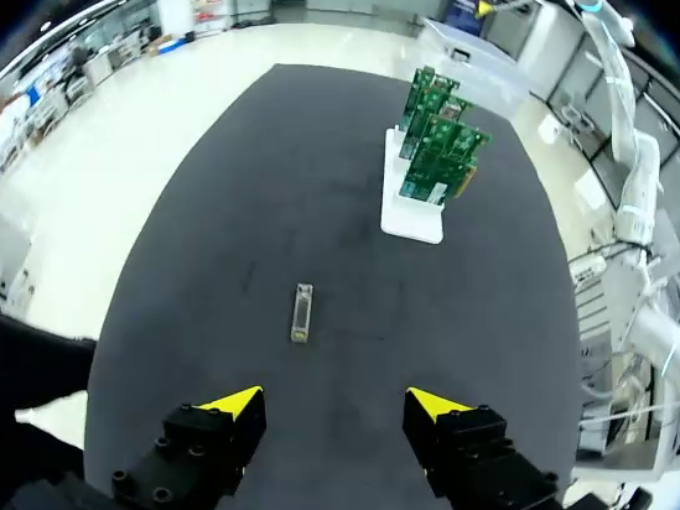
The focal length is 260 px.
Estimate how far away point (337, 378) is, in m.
0.243
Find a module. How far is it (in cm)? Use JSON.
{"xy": [301, 313], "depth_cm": 25.9}
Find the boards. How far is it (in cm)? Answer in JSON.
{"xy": [439, 142], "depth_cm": 20.6}
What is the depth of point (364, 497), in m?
0.200
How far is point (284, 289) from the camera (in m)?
0.269
